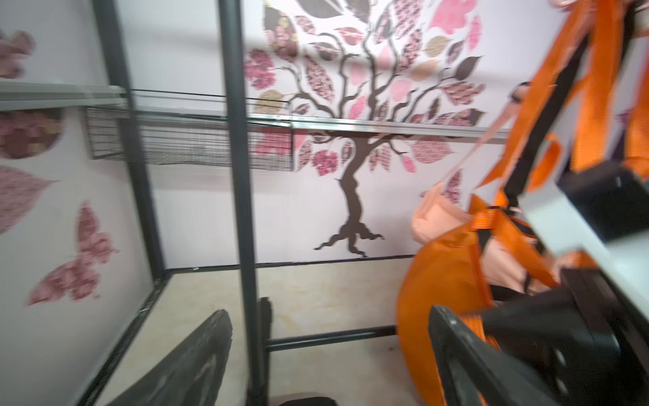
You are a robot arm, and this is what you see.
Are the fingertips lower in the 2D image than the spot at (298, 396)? no
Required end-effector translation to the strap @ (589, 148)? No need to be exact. 0.31 m right; 0.01 m up; 0.20 m forward
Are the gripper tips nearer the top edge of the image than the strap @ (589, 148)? no
